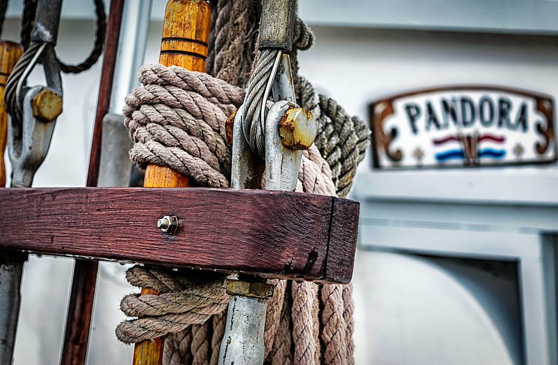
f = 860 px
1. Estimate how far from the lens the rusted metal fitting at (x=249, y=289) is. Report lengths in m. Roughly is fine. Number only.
0.68
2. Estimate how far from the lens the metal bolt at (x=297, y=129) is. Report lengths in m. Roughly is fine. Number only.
0.66
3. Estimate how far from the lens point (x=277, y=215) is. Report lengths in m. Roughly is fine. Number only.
0.63
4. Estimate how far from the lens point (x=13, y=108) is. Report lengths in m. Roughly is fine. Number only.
0.88
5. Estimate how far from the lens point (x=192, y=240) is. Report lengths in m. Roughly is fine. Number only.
0.65
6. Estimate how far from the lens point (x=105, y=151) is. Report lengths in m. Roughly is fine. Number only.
0.93
